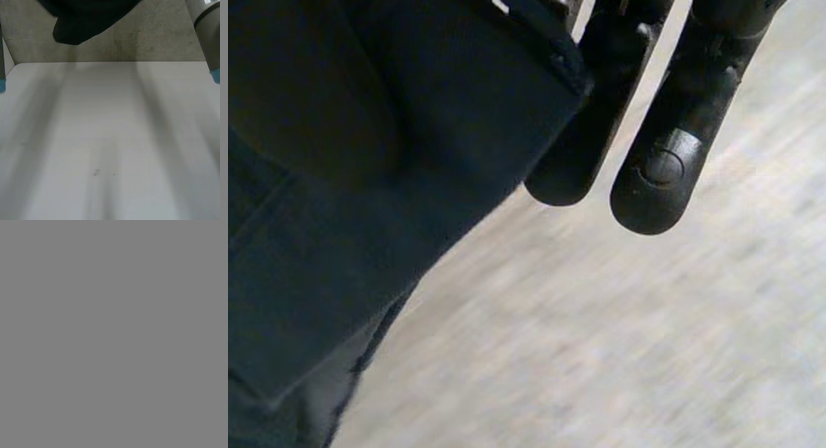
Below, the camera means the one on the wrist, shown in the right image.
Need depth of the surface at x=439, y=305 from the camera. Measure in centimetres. About 59.1 centimeters.
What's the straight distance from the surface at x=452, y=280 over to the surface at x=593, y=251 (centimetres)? About 15.8 centimeters.
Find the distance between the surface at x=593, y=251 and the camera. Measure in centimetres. About 63.5 centimeters.
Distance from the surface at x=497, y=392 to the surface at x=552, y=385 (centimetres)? About 5.6 centimeters.
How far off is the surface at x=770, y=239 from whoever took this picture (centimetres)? About 65.9 centimeters.
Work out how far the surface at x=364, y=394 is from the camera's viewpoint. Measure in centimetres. About 54.2 centimeters.
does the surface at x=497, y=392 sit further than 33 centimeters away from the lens Yes.
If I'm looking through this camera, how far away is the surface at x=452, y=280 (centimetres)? About 60.5 centimeters.
